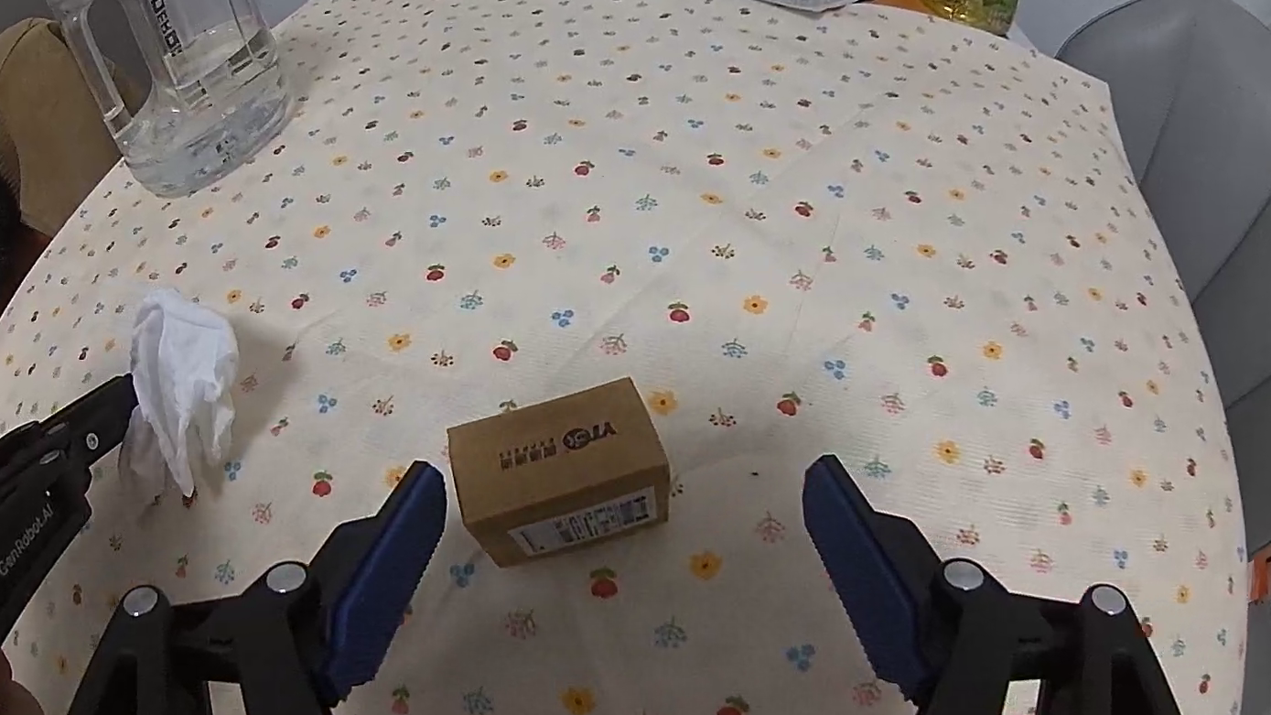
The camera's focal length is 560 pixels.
### How broad is the cardboard box @ (556,481)?
[A] 0.03m
[B] 0.05m
[B] 0.05m

### What depth does the camera see the cardboard box @ (556,481) at?
[A] 0.11m
[B] 0.37m
[C] 0.17m
[D] 0.25m
[A] 0.11m

